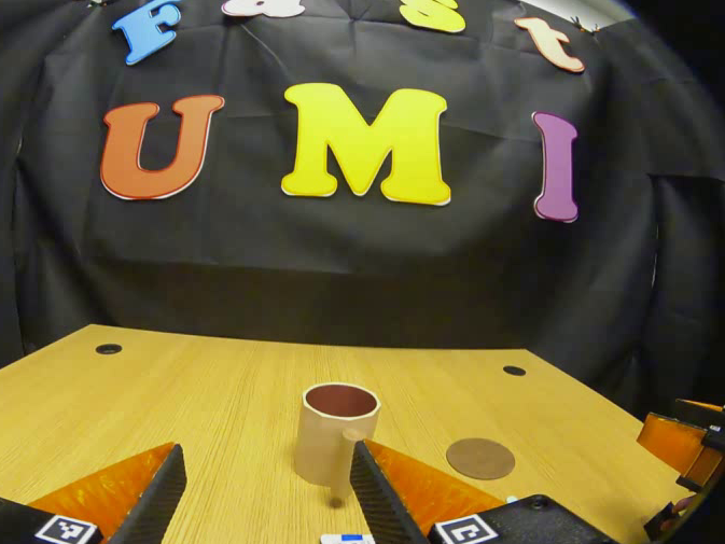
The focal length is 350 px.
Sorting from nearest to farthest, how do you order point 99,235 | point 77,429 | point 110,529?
point 110,529
point 77,429
point 99,235

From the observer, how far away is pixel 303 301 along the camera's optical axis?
67.2 centimetres

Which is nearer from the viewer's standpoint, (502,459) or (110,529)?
(110,529)

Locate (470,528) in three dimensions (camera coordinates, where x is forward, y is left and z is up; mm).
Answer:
(65, -36, -74)

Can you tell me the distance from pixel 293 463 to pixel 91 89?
0.988 meters

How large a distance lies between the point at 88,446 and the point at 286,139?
0.674 m

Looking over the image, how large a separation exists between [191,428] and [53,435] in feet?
0.550

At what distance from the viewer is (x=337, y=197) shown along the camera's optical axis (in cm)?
66.2

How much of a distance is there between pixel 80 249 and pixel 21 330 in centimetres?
31.1

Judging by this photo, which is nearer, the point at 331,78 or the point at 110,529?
the point at 110,529

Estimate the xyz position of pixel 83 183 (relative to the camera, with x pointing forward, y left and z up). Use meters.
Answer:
(0.576, 0.613, 0.260)

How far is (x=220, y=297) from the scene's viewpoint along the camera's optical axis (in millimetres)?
650

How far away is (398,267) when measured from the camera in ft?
2.255

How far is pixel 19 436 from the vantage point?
187mm

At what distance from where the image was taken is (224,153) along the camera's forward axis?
62.9 cm

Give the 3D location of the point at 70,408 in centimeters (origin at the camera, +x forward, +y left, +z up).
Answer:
(27.5, 34.7, -18.7)

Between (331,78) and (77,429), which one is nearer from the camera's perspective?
(77,429)

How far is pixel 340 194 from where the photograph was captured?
663 mm

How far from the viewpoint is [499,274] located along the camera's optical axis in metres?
0.719

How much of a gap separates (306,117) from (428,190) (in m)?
0.295

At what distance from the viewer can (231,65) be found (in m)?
0.617

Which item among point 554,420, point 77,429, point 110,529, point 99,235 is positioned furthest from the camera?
point 99,235

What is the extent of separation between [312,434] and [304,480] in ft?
0.218
